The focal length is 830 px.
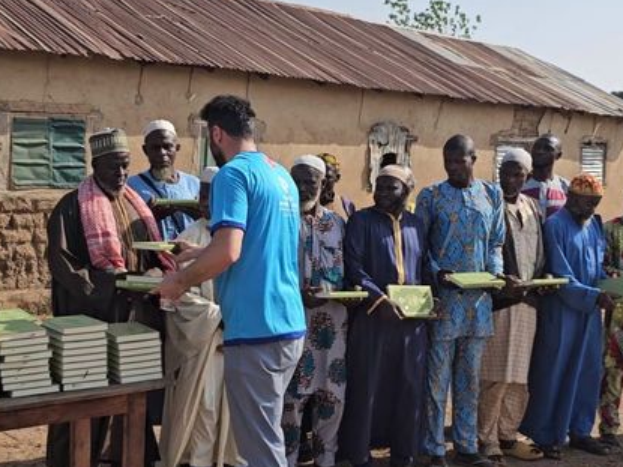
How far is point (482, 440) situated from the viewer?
5066 mm

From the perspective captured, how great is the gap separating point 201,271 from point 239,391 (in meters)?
0.54

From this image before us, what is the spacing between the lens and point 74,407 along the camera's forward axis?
11.3 ft

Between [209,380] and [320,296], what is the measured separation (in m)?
0.73

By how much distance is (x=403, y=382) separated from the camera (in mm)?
4614

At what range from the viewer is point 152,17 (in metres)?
10.7

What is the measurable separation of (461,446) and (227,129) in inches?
105

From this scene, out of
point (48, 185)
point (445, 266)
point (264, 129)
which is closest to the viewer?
point (445, 266)

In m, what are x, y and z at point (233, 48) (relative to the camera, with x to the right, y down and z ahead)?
(-1.01, -2.38, 10.66)

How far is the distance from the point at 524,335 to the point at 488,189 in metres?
0.90

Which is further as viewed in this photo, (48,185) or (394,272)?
(48,185)

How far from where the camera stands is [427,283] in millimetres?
4743

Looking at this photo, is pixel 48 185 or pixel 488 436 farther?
pixel 48 185

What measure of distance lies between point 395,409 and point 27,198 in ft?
17.9

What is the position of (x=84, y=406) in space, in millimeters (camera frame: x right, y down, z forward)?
(-962, 733, 3469)

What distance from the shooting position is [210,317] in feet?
13.5

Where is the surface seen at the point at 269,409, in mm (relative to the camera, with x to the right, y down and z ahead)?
(-169, 704, 3314)

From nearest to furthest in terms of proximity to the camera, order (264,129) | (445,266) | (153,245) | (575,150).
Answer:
(153,245) → (445,266) → (264,129) → (575,150)

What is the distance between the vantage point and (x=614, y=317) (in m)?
5.39

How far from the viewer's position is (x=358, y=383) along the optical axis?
4523mm

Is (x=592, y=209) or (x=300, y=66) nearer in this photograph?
(x=592, y=209)

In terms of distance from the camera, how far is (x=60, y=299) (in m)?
4.16

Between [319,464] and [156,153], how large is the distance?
198 cm
